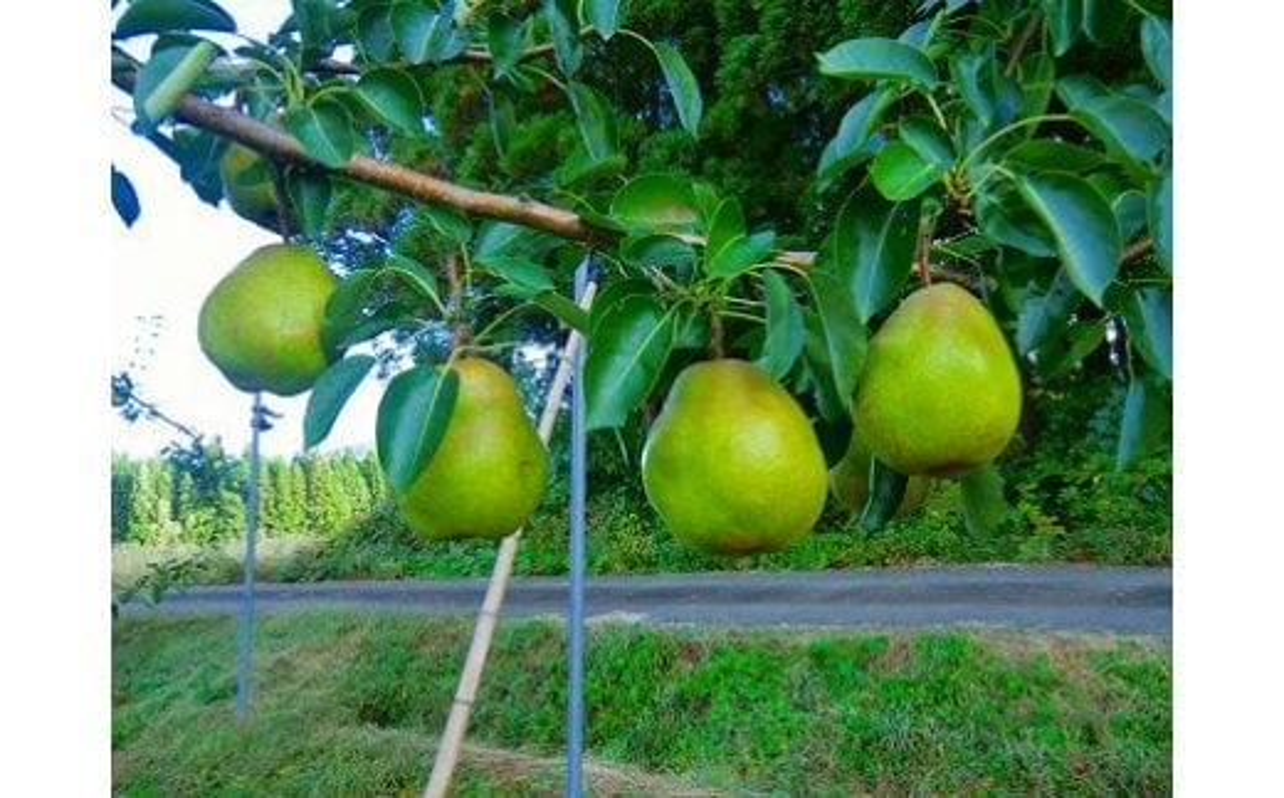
| grip width for the green pear near (734, 460) | 0.094 metres |
| depth at the green pear near (734, 460) | 1.016 metres |
| viewer distance to the pear tree branch near (438, 189) | 1.057 metres |
